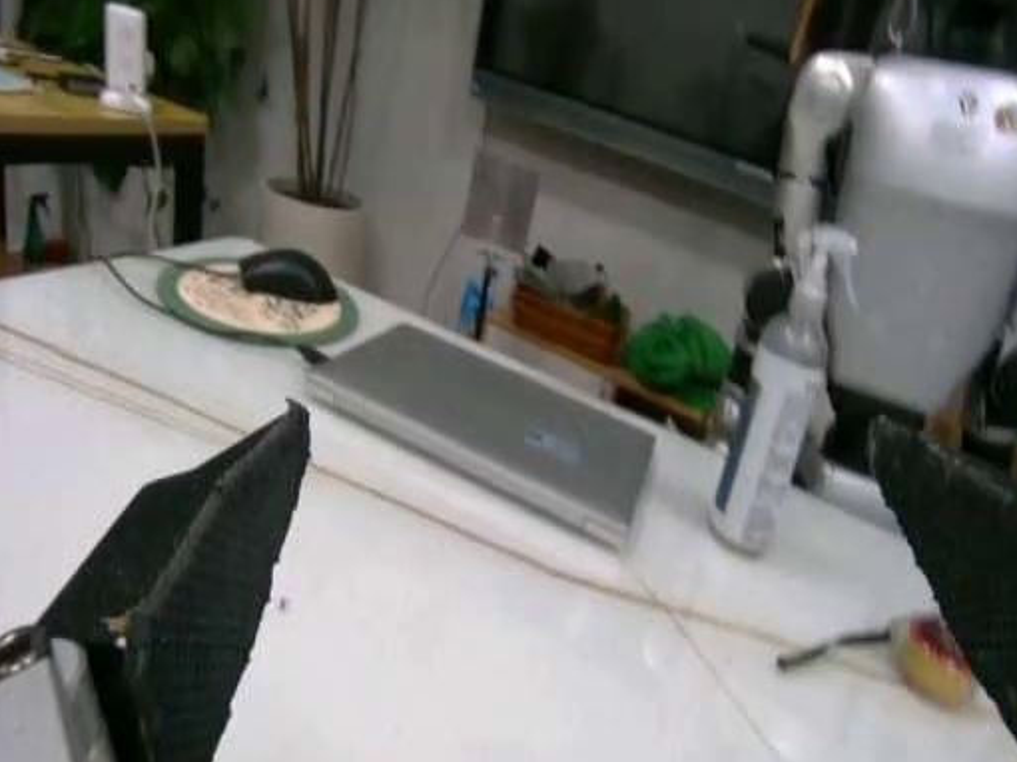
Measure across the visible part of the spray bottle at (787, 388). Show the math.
Actual span ≈ 5.5 cm
Edges: (752, 377), (818, 398)
Apparent span = sqrt((818 - 752)^2 + (398 - 377)^2) = 69 px
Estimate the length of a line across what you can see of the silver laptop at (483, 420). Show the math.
Actual span ≈ 29.9 cm
Edges: (342, 355), (641, 494)
Apparent span = sqrt((641 - 342)^2 + (494 - 355)^2) = 330 px
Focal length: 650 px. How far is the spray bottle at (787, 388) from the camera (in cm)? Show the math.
Distance = focal length * actual span / apparent span = 650 * 5.5 / 69 = 51.8 cm
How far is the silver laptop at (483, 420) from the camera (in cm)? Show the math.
Distance = focal length * actual span / apparent span = 650 * 29.9 / 330 = 58.9 cm
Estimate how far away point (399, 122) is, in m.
2.508
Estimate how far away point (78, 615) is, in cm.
7.1
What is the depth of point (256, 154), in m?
2.806
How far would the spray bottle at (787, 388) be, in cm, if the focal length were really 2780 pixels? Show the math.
Distance = focal length * actual span / apparent span = 2780 * 5.5 / 69 = 221.6 cm
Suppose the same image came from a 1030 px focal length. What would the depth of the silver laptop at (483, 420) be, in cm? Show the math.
Distance = focal length * actual span / apparent span = 1030 * 29.9 / 330 = 93.3 cm
